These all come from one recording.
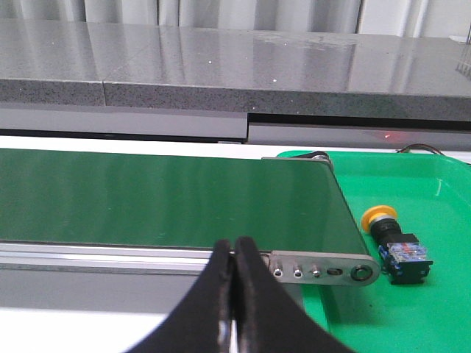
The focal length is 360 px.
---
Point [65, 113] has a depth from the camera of 58 centimetres.
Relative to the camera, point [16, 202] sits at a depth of 32 centimetres.
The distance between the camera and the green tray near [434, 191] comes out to 50 centimetres.
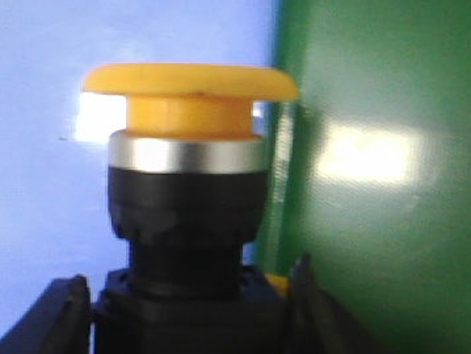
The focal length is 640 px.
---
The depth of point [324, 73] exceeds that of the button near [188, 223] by 8 centimetres.
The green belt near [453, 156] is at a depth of 18 centimetres.
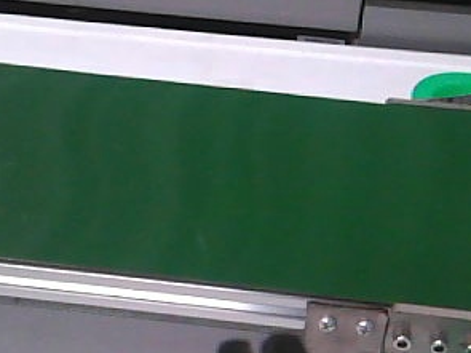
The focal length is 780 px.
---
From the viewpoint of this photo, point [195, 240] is 35 centimetres away.
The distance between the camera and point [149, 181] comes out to 38 centimetres.
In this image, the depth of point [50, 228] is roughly 35 centimetres.
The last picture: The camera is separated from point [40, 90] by 44 centimetres.
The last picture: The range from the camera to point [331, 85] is 58 centimetres.
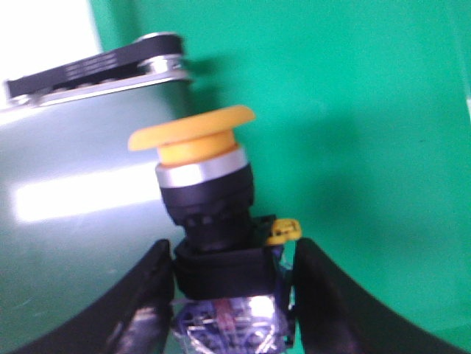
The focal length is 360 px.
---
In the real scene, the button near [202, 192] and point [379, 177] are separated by 21 centimetres, point to point.
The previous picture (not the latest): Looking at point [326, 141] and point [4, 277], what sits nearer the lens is point [4, 277].
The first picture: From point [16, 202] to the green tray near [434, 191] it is 50 centimetres.
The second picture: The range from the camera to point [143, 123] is 11 centimetres.
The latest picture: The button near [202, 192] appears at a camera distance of 10 centimetres.
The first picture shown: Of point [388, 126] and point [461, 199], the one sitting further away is point [388, 126].
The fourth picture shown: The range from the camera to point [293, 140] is 27 centimetres.
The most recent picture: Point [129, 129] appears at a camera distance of 20 centimetres.
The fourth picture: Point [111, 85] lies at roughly 20 centimetres from the camera.
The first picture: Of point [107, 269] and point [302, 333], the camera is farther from point [107, 269].
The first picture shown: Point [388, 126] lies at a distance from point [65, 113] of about 52 centimetres.
